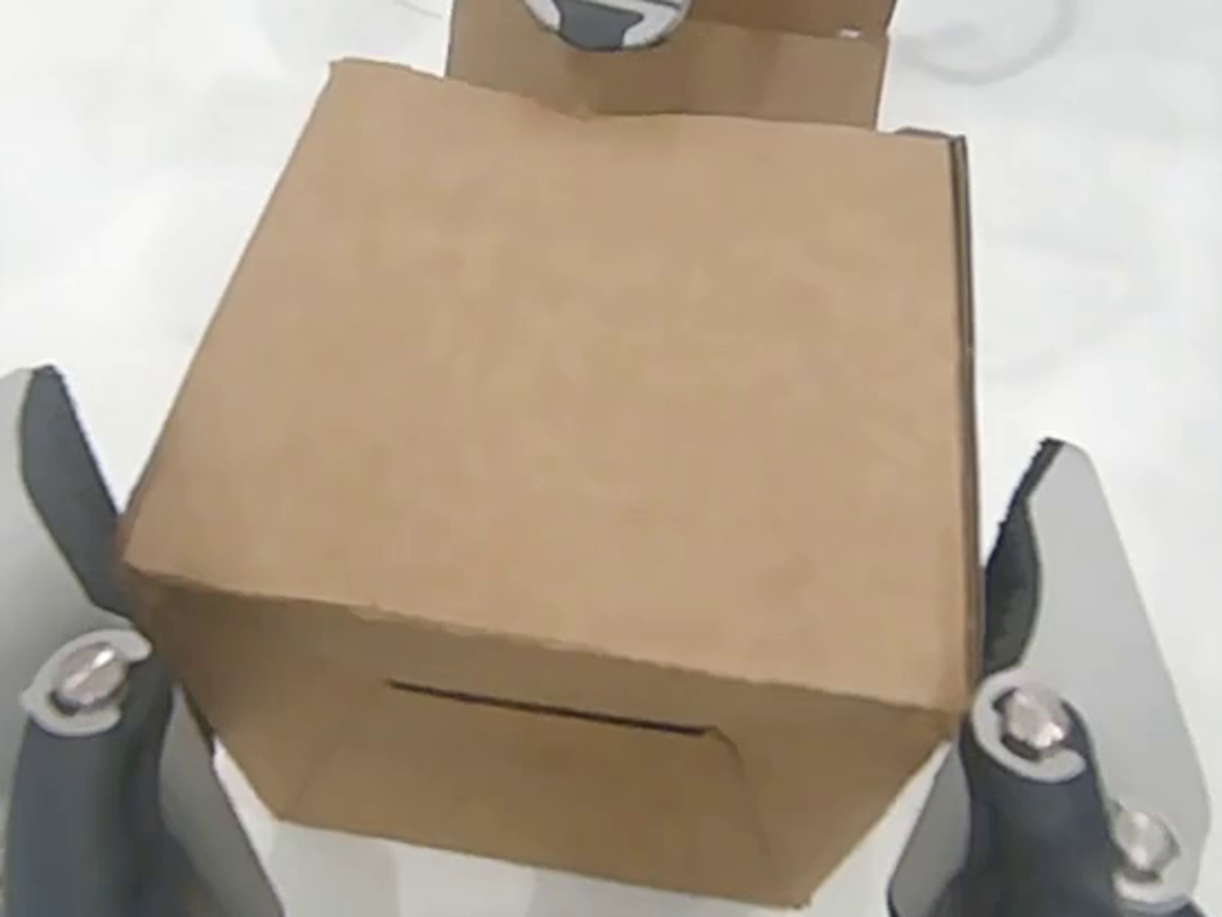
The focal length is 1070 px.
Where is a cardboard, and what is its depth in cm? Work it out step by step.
Position in the image: (551, 514)
Edge pixels: (165, 430), (974, 536)
Apparent size = √((974 - 165)² + (536 - 430)²) = 816 px
Real size ≈ 8.0 cm
Distance from the camera = focal length · real size / apparent size = 1070 · 8.0 / 816 = 10.5 cm
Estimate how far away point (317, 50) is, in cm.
26.8
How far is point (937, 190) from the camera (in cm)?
12.7
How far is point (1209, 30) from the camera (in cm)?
29.3
